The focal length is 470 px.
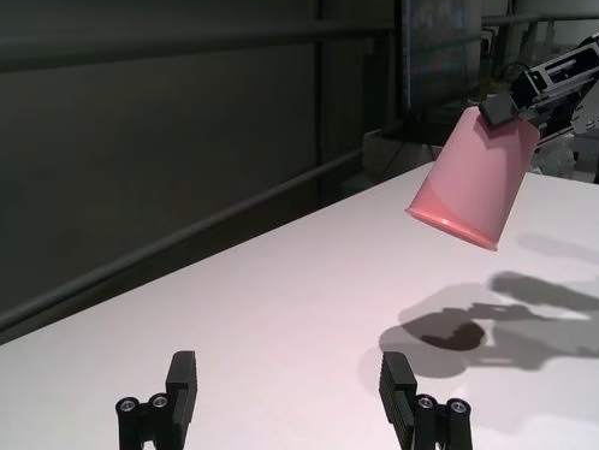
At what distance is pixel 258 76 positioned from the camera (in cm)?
123.2

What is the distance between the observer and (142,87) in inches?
37.11

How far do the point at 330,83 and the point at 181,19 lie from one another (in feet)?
1.967

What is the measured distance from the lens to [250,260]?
20.81 inches

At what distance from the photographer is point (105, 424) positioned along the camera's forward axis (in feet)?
0.991

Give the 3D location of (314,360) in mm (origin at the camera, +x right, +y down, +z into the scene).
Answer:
(11, 106, 370)

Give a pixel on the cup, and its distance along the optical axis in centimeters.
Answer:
[472, 178], 31.3 centimeters

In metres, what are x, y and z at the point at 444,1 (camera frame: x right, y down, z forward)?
(0.353, -0.546, 1.192)

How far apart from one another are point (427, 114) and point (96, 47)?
107.8 centimetres

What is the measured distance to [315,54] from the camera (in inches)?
55.90

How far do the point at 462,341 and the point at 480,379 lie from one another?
46 mm

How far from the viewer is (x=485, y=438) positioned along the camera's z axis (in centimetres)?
30.0

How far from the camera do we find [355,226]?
61.8 centimetres

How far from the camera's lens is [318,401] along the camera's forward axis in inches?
12.89

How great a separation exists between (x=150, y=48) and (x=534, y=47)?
3.100 m

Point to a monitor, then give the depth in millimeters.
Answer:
(442,23), 1193 millimeters

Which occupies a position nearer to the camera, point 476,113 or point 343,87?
point 476,113

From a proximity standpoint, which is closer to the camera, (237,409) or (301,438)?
(301,438)

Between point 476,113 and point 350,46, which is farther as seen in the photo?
point 350,46
